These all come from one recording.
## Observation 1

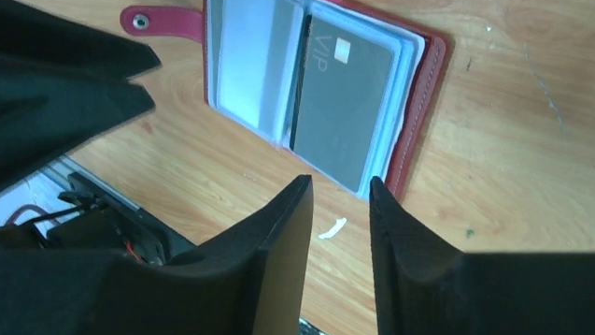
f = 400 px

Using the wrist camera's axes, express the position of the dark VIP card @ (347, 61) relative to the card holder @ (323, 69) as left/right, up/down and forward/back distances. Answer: 13 mm right, 3 mm up, 10 mm back
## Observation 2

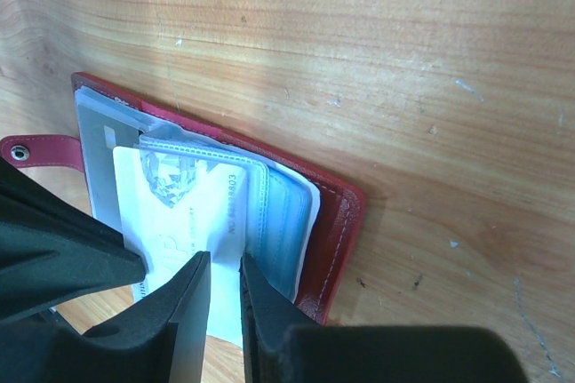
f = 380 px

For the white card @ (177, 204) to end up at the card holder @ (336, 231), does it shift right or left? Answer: right
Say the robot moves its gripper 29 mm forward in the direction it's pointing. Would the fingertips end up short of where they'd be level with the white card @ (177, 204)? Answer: no
